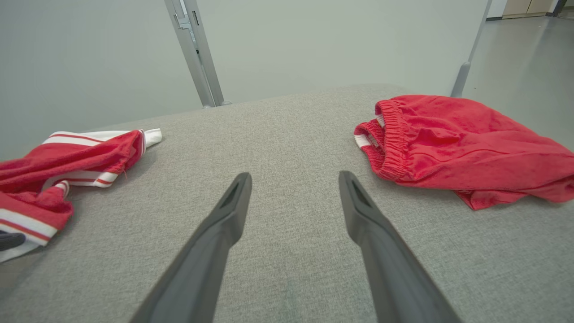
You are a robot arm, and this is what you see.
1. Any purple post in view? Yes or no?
no
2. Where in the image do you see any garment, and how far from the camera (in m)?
[58, 157], 0.207m
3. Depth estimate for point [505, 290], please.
about 0.138m
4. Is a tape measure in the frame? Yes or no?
no
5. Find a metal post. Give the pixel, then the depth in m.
[193, 56], 0.592m
